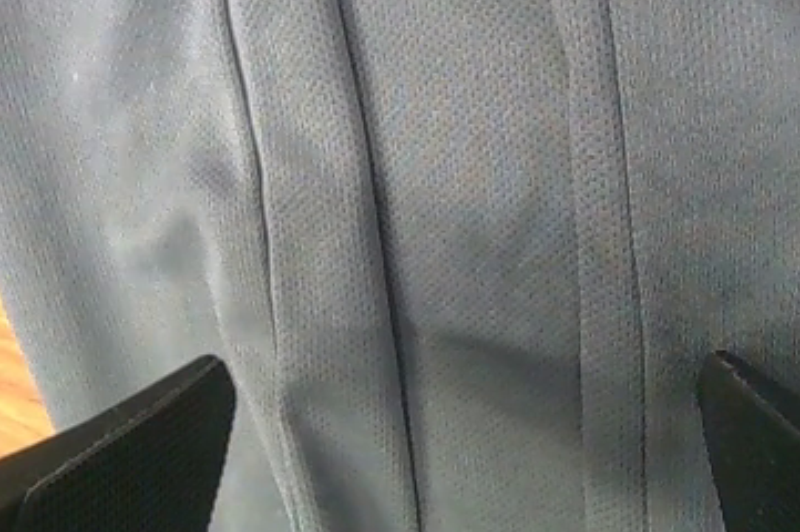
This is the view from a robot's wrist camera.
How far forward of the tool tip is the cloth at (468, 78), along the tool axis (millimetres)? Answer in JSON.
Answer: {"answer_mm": 38}
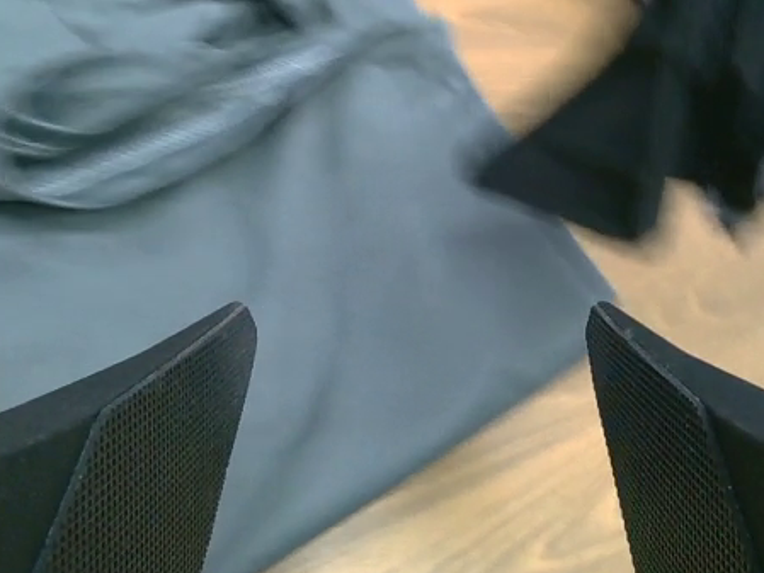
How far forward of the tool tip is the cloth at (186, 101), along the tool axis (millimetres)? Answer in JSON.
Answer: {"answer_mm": 145}
